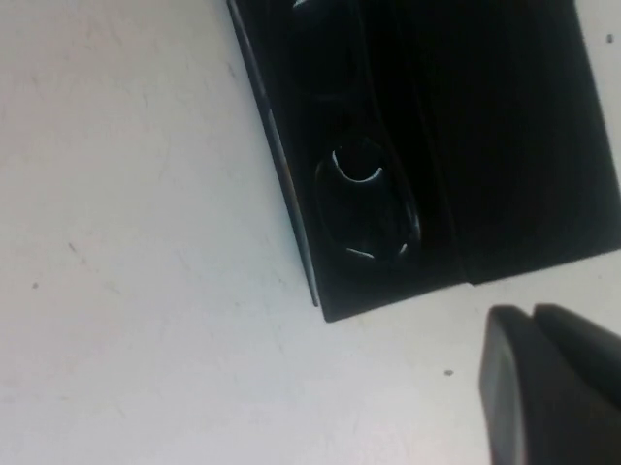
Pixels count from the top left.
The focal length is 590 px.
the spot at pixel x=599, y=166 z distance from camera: 23.8 centimetres
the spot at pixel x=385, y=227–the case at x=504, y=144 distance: 5.7 centimetres
